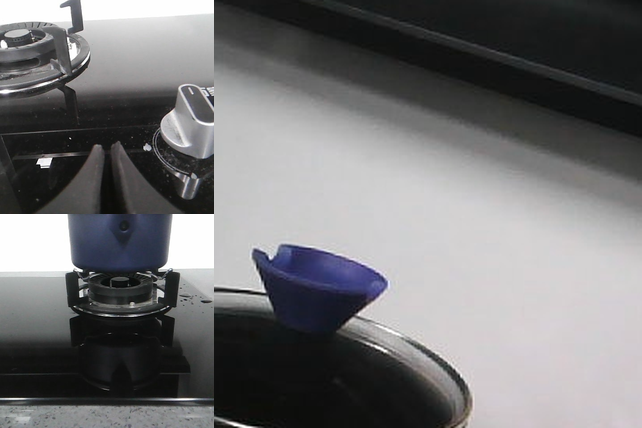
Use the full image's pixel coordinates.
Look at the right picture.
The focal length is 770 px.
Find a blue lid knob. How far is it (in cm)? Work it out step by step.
Pixel: (318, 284)
Endpoints: (260, 276), (367, 306)
Size in pixels = sqrt((367 - 260)**2 + (306 - 276)**2) = 111 px
Actual size ~ 4.9 cm
Distance from the camera = focal length * actual size / size in pixels = 770 * 4.9 / 111 = 34.0 cm
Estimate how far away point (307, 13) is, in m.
0.582
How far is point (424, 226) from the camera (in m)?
0.606
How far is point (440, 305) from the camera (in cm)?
60.8
